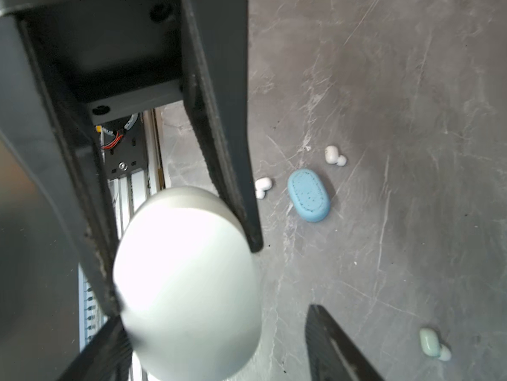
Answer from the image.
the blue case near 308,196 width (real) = 3.9 centimetres
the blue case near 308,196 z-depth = 32.4 centimetres
